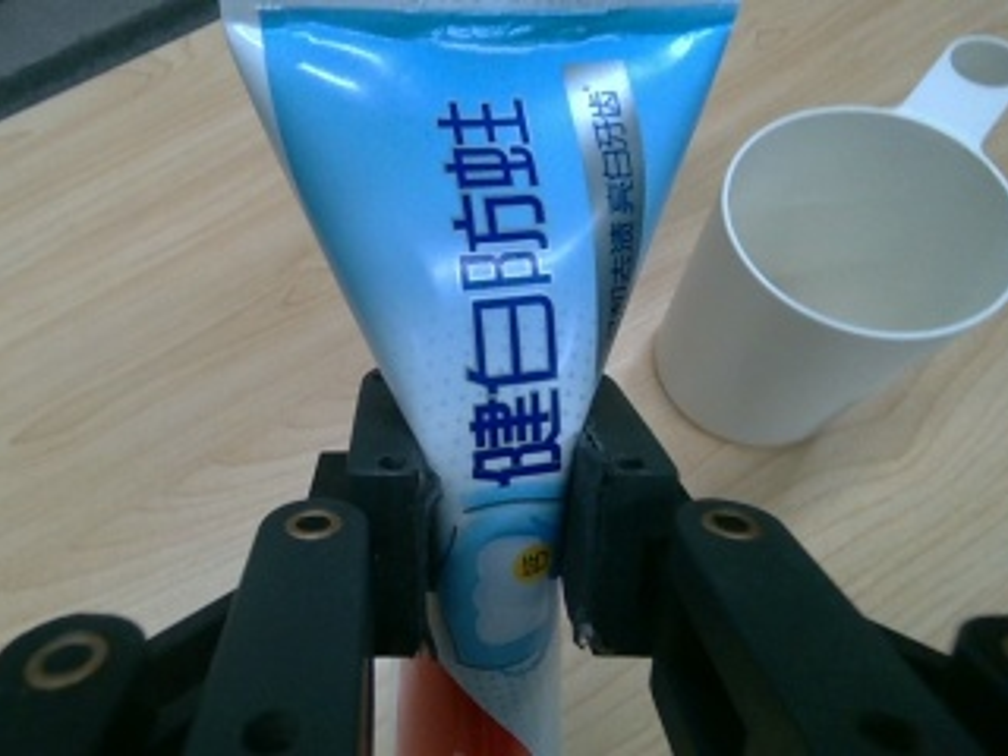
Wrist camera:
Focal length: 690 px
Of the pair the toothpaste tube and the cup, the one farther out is the cup.
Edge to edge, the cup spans 7.6 cm.
